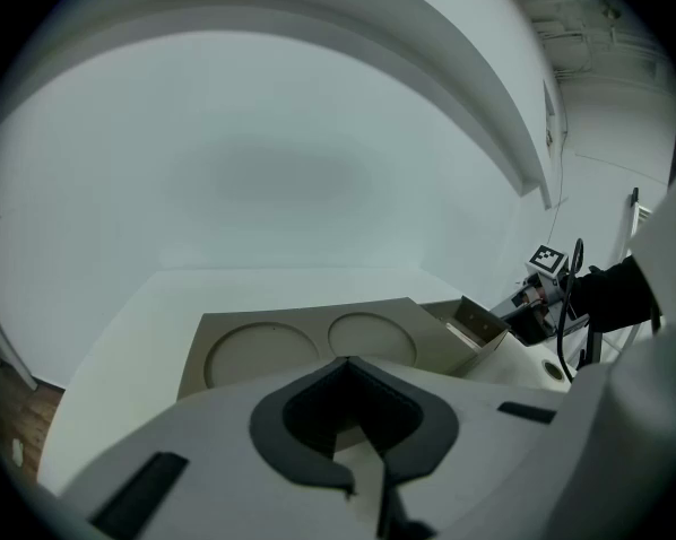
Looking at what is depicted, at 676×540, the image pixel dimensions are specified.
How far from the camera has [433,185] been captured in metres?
0.483

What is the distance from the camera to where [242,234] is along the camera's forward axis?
1.150 ft

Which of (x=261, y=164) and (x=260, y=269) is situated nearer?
(x=261, y=164)

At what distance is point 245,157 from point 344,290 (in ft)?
1.130

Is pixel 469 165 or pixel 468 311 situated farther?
pixel 469 165

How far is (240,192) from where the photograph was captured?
0.316 metres

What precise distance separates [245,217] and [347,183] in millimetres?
247

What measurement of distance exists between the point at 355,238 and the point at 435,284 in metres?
0.286

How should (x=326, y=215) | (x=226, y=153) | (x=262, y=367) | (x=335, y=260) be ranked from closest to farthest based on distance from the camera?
(x=262, y=367)
(x=226, y=153)
(x=326, y=215)
(x=335, y=260)

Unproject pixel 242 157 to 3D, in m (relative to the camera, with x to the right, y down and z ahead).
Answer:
(-0.195, -0.229, 0.289)

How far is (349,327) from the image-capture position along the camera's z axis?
15.7 centimetres

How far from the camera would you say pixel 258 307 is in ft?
0.845

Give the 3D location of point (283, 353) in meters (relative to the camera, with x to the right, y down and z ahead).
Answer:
(-0.045, 0.068, 0.128)

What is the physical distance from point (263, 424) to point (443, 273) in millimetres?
819

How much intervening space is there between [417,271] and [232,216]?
1.846 ft

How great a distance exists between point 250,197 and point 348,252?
27.9cm

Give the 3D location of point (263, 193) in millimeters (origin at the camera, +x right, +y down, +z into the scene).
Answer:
(-159, -163, 335)

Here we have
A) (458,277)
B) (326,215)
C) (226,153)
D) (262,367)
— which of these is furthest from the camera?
(458,277)

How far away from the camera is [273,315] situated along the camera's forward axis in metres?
0.149

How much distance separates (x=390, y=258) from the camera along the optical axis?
1.751 ft

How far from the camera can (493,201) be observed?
2.158ft

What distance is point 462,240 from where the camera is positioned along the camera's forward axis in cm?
65.5

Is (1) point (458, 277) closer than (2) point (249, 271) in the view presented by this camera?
No
